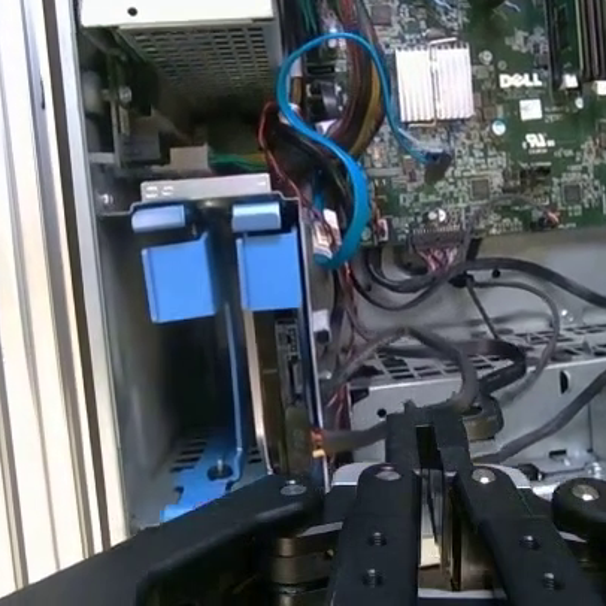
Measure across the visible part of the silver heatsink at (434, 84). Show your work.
True size ~ 4.3 cm
Edge pixels: (431, 45), (437, 119)
Size in the image = sqrt((437 - 431)**2 + (119 - 45)**2) = 74 px
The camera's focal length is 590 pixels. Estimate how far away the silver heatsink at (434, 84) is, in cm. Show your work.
Depth = focal length * true size / size in the image = 590 * 4.3 / 74 = 34.3 cm
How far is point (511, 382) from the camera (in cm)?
27.7
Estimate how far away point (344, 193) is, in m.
0.27
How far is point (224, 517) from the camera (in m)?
0.10
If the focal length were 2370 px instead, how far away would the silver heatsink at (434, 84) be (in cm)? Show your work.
Depth = focal length * true size / size in the image = 2370 * 4.3 / 74 = 137.7 cm
